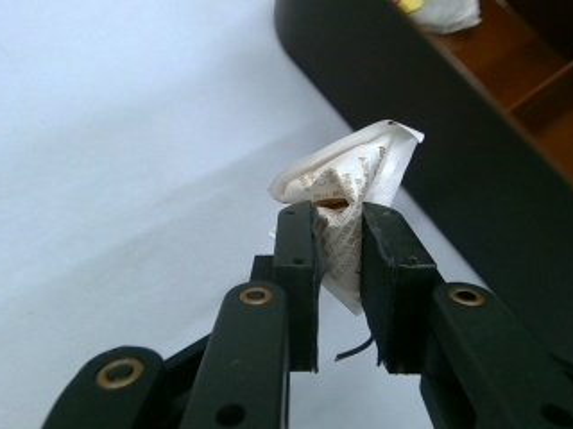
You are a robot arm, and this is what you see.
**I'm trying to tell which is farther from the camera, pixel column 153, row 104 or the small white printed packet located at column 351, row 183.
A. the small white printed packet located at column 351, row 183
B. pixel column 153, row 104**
B.

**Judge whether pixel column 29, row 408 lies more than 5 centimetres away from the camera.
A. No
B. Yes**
B.

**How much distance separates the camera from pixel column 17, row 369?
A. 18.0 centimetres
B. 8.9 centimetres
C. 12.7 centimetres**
C.

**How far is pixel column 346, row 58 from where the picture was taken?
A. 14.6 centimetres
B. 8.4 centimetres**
A.

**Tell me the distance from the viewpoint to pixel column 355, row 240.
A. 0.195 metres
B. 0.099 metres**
B.

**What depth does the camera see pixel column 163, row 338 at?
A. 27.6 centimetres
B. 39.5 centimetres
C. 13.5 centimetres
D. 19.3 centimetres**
C.

